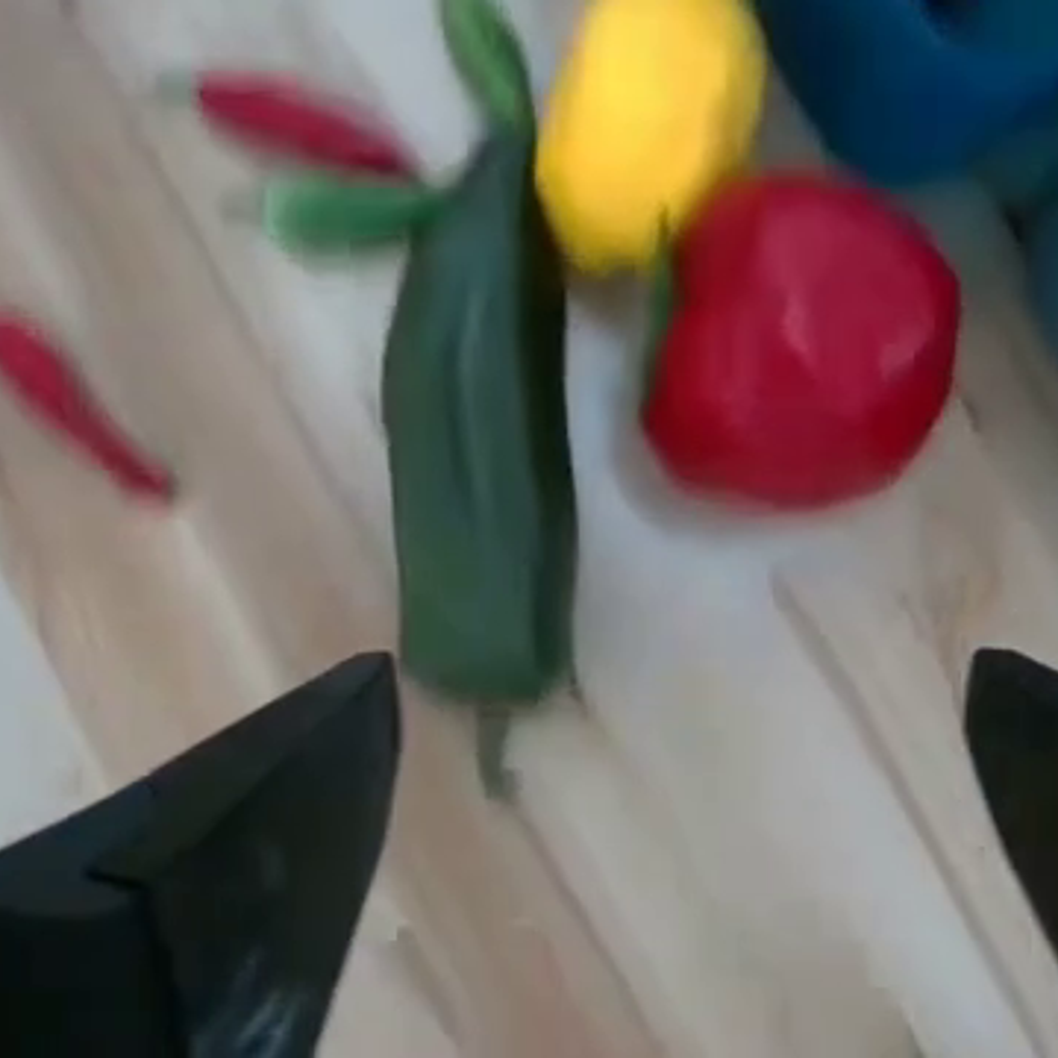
gripper aperture needed for the red round fruit at (x=797, y=330)? In centimeters, please. Leave out the unit. 5.5
I'm trying to figure out if the long dark green pepper at (x=474, y=442) or the red round fruit at (x=797, y=330) is closer to the camera. Which? red round fruit
